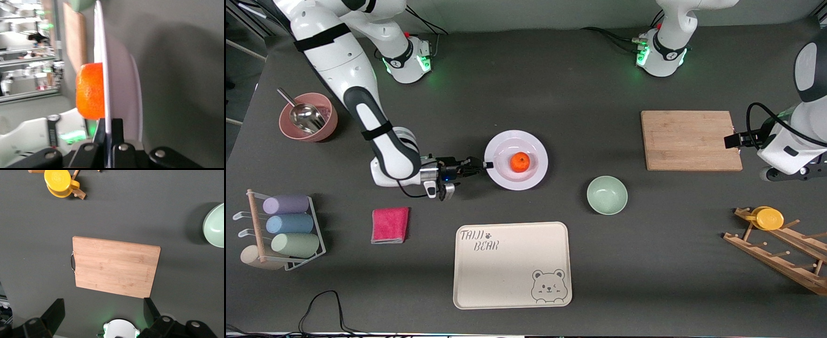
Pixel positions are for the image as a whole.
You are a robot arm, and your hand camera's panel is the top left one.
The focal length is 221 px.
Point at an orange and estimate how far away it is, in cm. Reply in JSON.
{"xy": [90, 91], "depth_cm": 20.7}
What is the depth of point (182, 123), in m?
0.236
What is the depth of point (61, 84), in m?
1.559
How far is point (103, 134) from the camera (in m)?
0.141
